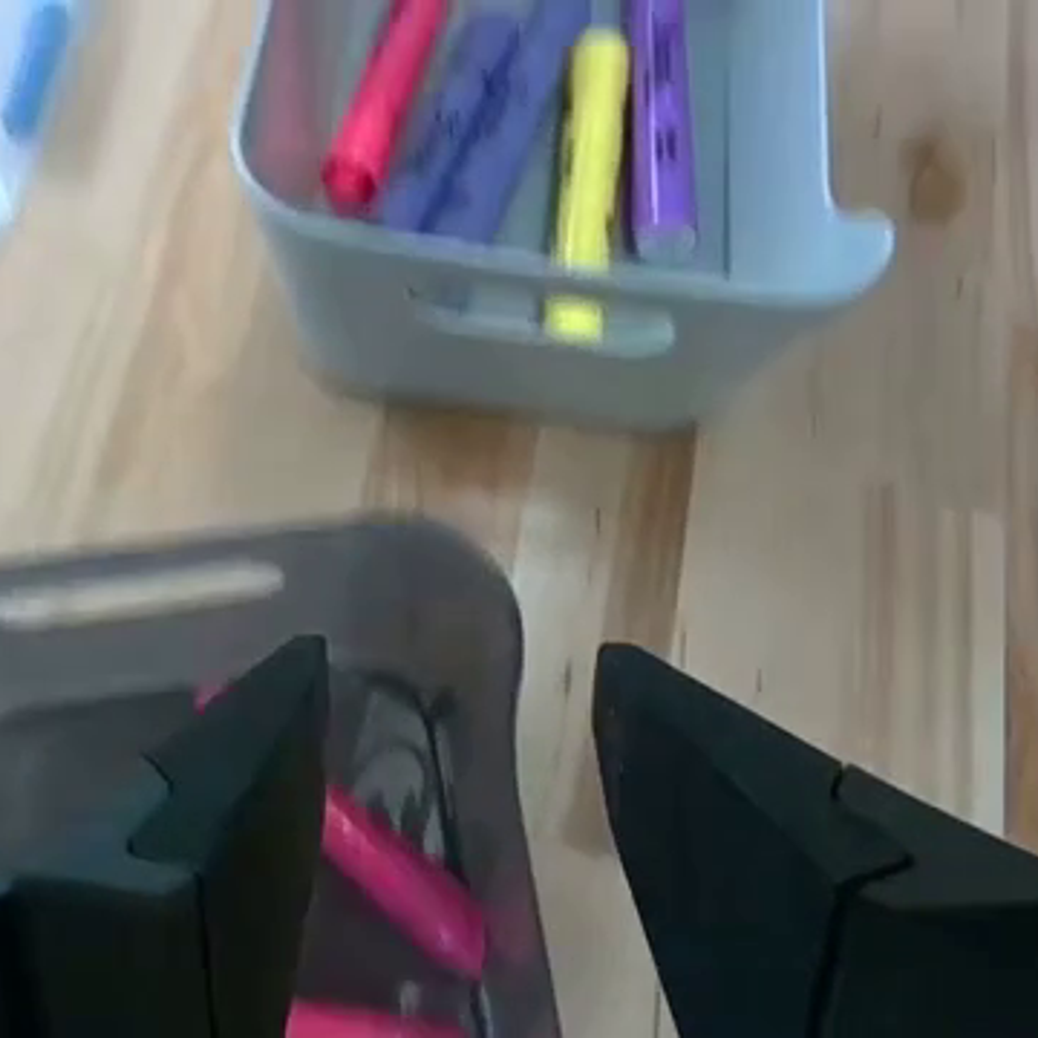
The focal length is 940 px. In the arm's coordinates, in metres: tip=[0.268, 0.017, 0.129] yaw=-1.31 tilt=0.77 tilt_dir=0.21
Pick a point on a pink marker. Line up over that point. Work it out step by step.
Pink marker: at (390, 883)
Going straight down, the gripper lands at: (416, 825)
Gap right in the picture ≈ -0.007 m
Gap up in the picture ≈ -0.014 m
Picture right, in the arm's axes = (cos(yaw), sin(yaw)) = (cos(-1.31), sin(-1.31)) = (0.258, -0.966)
Picture up, in the arm's axes = (-sin(yaw), cos(yaw)) = (0.966, 0.258)
Move = gap right · picture right + gap up · picture up = -0.007 · (0.258, -0.966) + (-0.014) · (0.966, 0.258) = (-0.015, 0.003) m
Target = tip + move = (0.268, 0.017) + (-0.015, 0.003) = (0.253, 0.020) m
Distance to move = √((-0.015)² + 0.003²) = 0.015 m
Lined up to begin with (within 0.02 m)? 0.015 < 0.02, so yes
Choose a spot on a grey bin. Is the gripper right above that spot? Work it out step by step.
Grey bin: at (578, 289)
Going straight down, the gripper lands at: (416, 825)
Gap right in the picture ≈ 0.030 m
Gap up in the picture ≈ 0.096 m
Picture right, in the arm's axes = (cos(yaw), sin(yaw)) = (cos(-1.31), sin(-1.31)) = (0.258, -0.966)
Picture up, in the arm's axes = (-sin(yaw), cos(yaw)) = (0.966, 0.258)
Move = gap right · picture right + gap up · picture up = 0.030 · (0.258, -0.966) + 0.096 · (0.966, 0.258) = (0.100, -0.004) m
Target = tip + move = (0.268, 0.017) + (0.100, -0.004) = (0.368, 0.013) m
Distance to move = √(0.100² + (-0.004)²) = 0.100 m
Lined up (within 0.02 m)? 0.100 ≥ 0.02, so no
